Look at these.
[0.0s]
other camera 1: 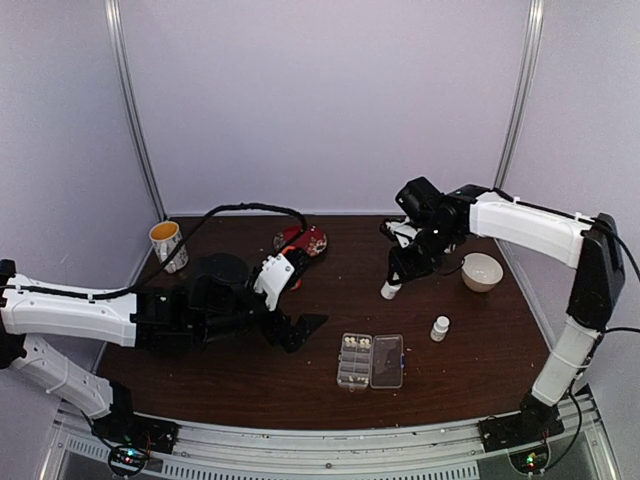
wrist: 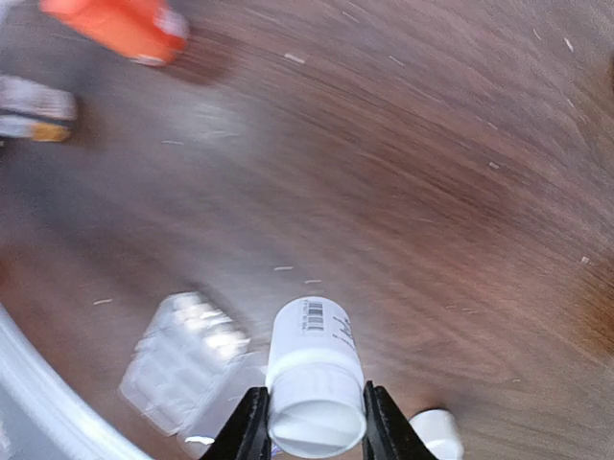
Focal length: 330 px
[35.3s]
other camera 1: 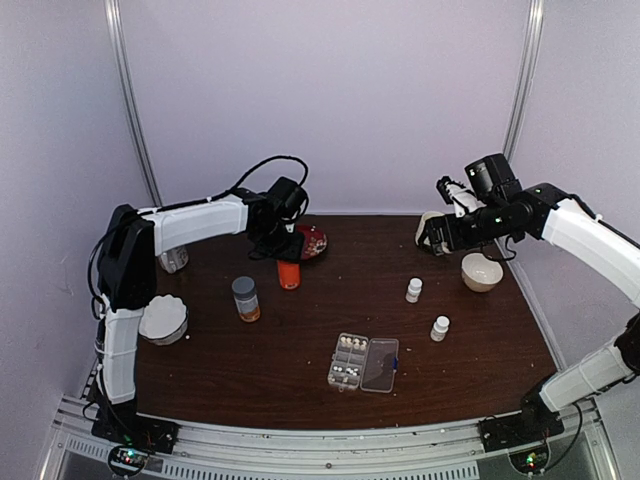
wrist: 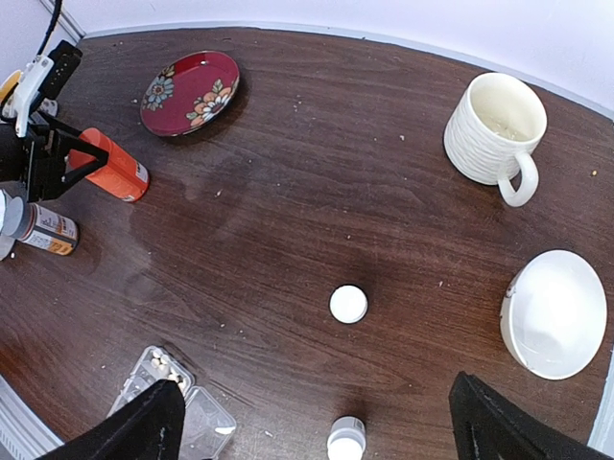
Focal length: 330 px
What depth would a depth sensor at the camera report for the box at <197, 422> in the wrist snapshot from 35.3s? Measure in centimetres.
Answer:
29.1 centimeters
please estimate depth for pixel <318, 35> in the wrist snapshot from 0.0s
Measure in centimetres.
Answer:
20.8 centimeters
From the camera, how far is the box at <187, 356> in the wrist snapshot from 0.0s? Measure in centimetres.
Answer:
23.3 centimeters
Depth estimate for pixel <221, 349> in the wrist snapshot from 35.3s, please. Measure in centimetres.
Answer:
31.7 centimeters
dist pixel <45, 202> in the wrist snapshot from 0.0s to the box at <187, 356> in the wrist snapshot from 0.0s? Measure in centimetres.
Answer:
22.0 centimeters
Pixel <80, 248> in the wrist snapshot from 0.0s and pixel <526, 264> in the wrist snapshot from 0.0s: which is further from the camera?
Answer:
pixel <80, 248> in the wrist snapshot from 0.0s
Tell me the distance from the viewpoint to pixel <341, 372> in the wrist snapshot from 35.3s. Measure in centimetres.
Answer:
29.6 centimeters
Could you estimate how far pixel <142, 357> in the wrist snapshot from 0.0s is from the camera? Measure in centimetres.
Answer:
24.2 centimeters
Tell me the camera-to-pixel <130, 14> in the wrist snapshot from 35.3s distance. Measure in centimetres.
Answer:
51.4 centimeters
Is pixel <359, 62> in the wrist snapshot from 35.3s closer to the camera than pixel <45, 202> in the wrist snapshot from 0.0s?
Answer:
no
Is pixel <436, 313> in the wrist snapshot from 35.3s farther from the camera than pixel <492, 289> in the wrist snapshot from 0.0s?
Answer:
yes
